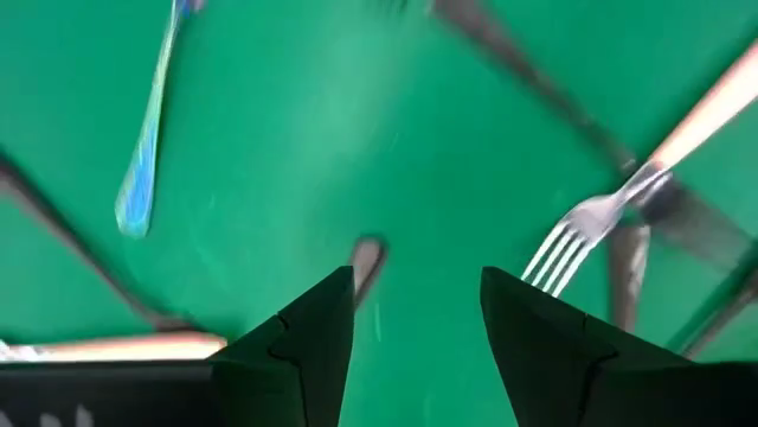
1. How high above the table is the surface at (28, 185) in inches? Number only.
0.0
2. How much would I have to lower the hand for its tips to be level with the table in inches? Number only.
4.1
